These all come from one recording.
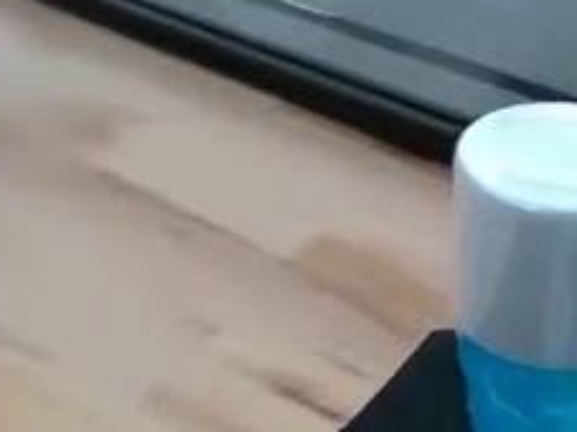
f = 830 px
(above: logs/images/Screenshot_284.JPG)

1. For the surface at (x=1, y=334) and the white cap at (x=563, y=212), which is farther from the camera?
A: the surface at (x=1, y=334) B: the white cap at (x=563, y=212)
A
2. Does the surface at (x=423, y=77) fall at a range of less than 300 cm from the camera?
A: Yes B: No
A
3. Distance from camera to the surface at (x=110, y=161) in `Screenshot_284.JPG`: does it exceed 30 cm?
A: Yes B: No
A
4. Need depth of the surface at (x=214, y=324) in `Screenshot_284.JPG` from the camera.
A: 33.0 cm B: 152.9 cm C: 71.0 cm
A
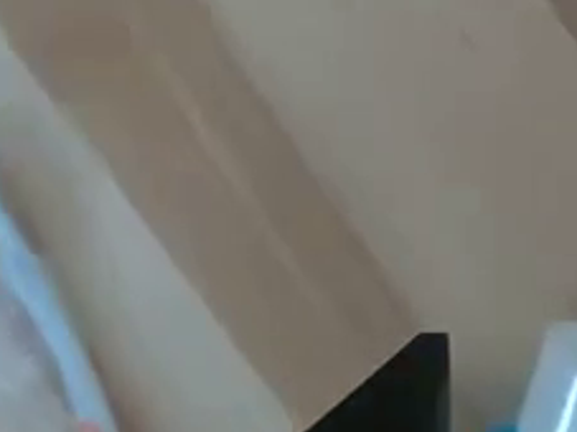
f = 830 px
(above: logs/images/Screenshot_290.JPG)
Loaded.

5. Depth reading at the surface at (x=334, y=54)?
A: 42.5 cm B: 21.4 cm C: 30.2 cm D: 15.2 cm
D
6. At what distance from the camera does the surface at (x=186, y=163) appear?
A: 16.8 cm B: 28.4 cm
A
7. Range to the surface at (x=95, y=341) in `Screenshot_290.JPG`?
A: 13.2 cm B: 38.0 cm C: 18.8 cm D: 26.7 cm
C
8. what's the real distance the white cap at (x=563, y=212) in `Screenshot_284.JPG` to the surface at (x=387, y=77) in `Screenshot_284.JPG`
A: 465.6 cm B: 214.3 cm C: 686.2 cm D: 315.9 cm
B
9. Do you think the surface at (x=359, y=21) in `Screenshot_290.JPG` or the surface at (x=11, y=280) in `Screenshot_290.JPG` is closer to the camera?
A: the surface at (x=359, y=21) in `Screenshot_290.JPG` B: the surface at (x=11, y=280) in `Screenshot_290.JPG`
A
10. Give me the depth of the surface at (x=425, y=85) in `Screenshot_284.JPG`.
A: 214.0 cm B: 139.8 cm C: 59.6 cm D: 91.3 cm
A
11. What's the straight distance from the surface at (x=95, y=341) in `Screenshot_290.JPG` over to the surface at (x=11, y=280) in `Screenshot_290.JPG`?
2.2 cm
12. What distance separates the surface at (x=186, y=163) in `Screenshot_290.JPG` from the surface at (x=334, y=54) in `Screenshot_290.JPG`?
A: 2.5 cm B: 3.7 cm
B
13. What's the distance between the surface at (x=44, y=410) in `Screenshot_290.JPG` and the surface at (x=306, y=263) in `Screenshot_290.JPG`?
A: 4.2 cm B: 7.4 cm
B
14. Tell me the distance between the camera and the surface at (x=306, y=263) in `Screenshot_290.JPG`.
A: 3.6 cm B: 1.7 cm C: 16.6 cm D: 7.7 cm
C
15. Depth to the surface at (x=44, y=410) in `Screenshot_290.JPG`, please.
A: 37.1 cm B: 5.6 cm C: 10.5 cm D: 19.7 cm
D
